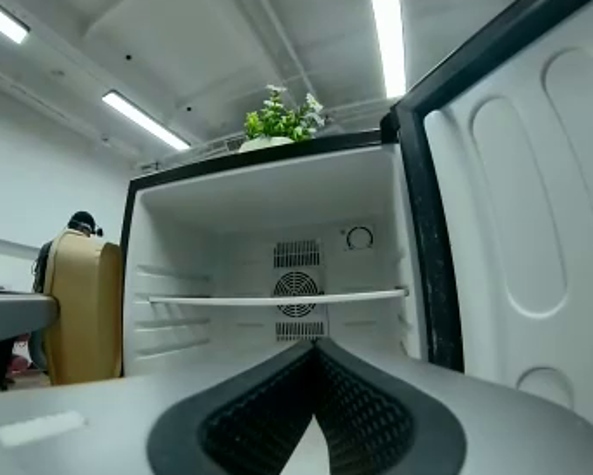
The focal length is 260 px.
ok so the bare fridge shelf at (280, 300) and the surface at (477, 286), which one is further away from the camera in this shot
bare fridge shelf at (280, 300)

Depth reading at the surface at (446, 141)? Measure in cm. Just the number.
17.0

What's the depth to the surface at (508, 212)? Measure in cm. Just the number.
13.5

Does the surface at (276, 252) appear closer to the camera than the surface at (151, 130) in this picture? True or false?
true

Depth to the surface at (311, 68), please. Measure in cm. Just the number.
271.9

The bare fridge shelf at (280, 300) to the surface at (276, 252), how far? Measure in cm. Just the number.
19.6

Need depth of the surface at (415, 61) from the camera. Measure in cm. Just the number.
254.4

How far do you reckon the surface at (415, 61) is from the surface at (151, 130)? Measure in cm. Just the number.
320.6

